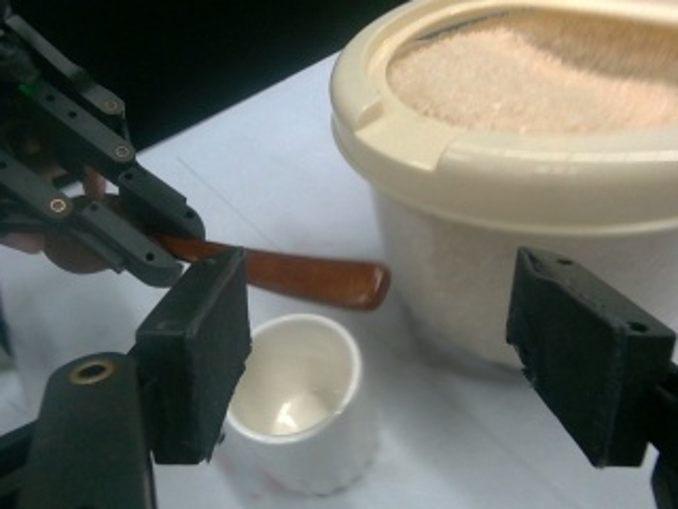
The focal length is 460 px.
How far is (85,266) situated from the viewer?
0.20 metres

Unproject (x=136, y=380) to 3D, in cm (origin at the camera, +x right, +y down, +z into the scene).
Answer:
(-2.9, 1.8, 6.6)

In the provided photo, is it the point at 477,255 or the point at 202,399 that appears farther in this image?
the point at 477,255

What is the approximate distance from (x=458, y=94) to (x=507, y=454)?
170mm

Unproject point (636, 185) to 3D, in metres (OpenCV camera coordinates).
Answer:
(0.086, -0.020, 0.133)

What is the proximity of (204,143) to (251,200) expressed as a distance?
13.4 cm

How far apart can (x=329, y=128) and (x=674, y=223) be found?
37.6cm

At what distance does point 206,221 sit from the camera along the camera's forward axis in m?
0.41

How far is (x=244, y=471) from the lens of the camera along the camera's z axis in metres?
0.24

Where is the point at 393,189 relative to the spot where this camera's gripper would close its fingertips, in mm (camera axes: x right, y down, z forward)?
(11, -30, 59)

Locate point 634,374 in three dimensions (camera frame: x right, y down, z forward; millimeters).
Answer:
(45, 18, 70)

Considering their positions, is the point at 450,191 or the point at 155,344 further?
the point at 450,191

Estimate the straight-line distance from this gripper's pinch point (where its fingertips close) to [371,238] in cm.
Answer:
24.0

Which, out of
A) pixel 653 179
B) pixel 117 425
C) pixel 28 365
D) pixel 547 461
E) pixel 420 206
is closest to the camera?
pixel 117 425

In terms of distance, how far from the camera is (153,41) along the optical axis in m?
0.90

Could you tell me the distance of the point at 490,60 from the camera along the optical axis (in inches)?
8.83

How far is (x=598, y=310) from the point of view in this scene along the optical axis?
0.245 feet

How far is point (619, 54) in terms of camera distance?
225 mm

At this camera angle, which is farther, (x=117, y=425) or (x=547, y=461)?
(x=547, y=461)

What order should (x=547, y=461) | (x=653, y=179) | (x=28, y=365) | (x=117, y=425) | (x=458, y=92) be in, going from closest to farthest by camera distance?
(x=117, y=425)
(x=653, y=179)
(x=458, y=92)
(x=547, y=461)
(x=28, y=365)

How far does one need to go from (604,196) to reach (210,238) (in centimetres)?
31.3

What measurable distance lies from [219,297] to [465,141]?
103mm

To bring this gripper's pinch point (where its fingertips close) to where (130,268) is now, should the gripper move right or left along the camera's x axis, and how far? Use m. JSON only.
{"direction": "left", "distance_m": 0.088}

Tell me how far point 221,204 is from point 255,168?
0.06 m

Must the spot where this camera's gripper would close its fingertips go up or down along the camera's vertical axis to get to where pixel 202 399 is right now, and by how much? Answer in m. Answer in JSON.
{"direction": "down", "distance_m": 0.017}

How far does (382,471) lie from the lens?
22.9cm

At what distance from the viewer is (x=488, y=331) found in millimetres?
215
